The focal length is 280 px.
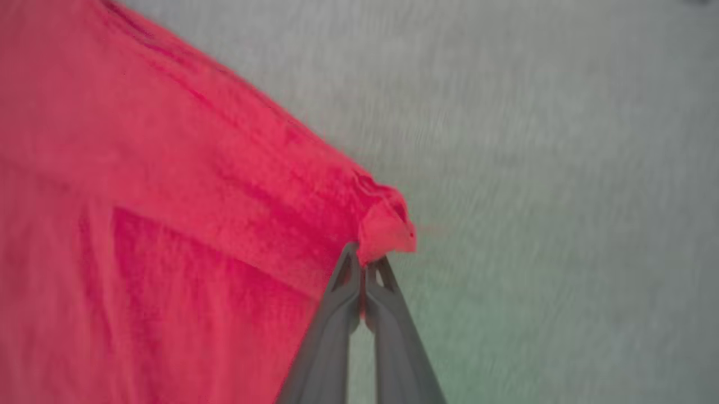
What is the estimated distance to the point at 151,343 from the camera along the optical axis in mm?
136

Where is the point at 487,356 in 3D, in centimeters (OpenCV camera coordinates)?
(6.2, 7.4, 13.2)

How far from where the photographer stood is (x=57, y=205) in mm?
140

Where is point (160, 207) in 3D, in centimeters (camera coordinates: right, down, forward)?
(-9.9, 0.3, 13.9)

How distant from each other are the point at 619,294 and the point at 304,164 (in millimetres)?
169

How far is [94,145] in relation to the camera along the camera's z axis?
14.1 cm

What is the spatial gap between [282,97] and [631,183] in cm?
18.6

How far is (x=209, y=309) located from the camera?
5.38 inches

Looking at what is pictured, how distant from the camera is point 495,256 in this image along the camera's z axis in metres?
0.135

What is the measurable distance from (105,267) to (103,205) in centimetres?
3.2

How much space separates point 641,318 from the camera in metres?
0.133

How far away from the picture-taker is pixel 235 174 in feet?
0.448

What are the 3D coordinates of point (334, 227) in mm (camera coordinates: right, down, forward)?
(-11, 12, 133)

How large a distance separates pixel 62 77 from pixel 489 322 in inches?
10.30

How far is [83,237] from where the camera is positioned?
13.9 cm

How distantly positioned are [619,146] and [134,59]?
0.262m

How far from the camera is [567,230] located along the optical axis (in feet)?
0.446

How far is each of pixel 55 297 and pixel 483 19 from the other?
274 mm
